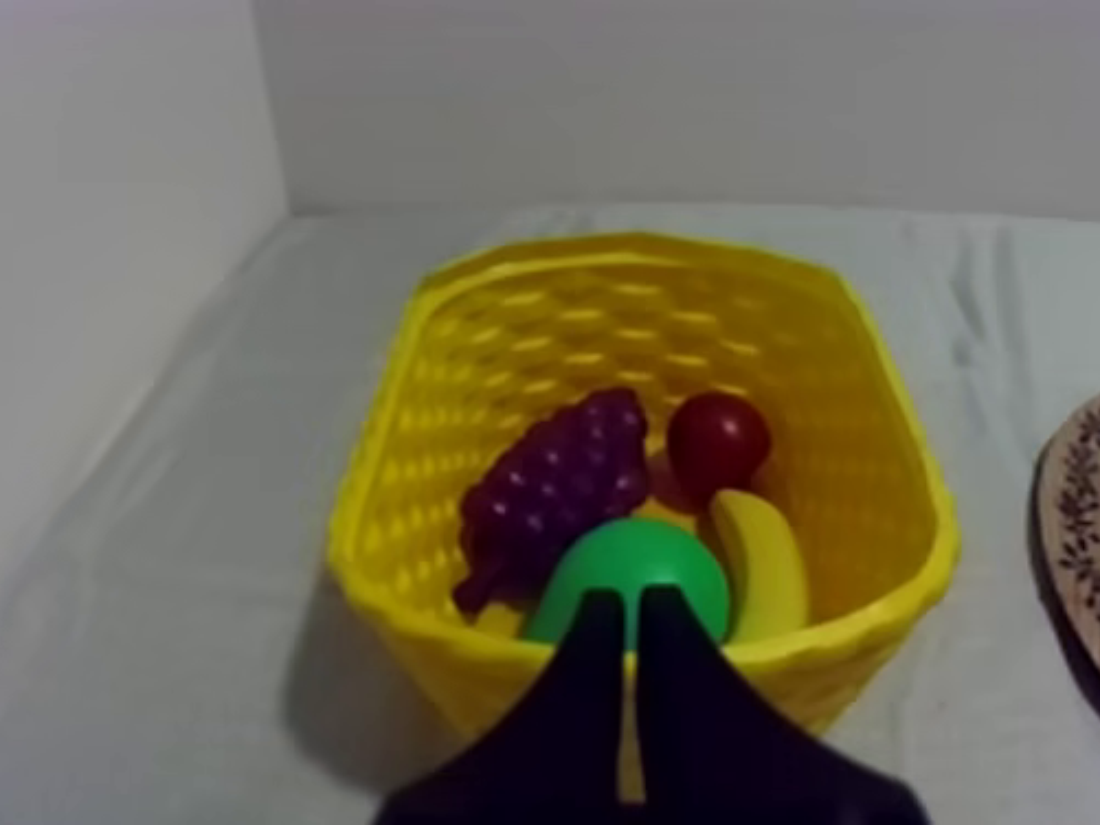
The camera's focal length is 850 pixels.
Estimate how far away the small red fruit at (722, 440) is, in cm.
39.3
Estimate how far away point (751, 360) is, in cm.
39.7
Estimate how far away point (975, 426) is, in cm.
43.7
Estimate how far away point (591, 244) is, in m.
0.39
